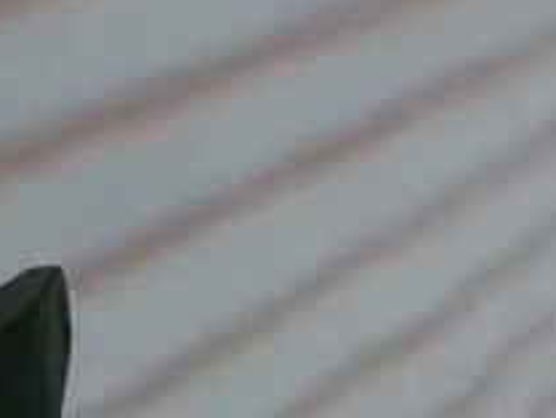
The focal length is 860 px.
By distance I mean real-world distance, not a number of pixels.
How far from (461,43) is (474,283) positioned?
0.247 ft

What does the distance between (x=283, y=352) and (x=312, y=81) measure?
0.234 ft

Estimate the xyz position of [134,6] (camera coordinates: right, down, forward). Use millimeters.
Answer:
(-31, -44, 182)

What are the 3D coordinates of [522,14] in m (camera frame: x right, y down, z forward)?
(0.073, -0.058, 0.258)

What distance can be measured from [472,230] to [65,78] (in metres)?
0.141

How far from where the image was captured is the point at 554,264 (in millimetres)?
296

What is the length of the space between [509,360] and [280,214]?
0.116 m

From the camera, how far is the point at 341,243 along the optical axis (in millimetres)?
234

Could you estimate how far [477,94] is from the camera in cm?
25.4

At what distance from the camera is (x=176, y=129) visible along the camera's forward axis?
195mm

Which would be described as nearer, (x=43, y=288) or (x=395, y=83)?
(x=43, y=288)

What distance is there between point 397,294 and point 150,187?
9.0 centimetres

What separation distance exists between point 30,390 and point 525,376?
0.239m

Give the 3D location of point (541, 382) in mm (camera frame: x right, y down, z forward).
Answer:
(91, 60, 306)

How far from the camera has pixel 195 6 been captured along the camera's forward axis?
0.191m

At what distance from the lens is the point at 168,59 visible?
0.623 ft

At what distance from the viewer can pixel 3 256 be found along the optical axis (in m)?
0.177

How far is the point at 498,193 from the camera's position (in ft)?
0.886

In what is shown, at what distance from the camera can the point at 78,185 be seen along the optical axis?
183 millimetres

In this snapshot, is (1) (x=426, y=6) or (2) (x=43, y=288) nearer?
(2) (x=43, y=288)
